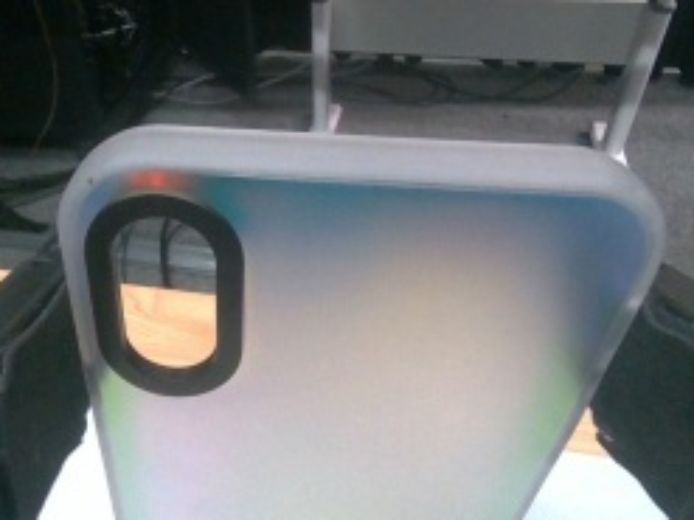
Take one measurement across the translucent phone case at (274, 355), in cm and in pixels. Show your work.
Real size ≈ 6.5 cm
Edge pixels: (82, 355), (611, 355)
Apparent size = 611 − 82 = 529 px
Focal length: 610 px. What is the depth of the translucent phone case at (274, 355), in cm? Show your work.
Distance from the camera = focal length × real size ÷ apparent size = 610 × 6.5 ÷ 529 = 7.5 cm
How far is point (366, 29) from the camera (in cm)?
151.7
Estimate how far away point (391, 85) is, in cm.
192.5
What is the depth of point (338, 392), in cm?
7.7
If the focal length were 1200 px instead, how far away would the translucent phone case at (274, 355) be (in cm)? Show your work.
Distance from the camera = focal length × real size ÷ apparent size = 1200 × 6.5 ÷ 529 = 14.7 cm
